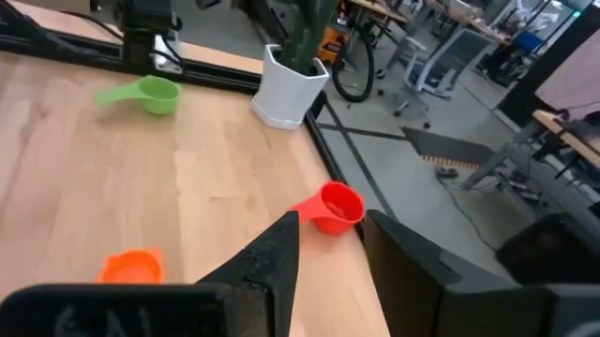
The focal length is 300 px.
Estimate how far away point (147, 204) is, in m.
0.42
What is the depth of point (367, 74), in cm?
370.3
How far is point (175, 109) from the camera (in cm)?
57.5
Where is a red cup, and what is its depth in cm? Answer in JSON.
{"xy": [347, 205], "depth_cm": 53.9}
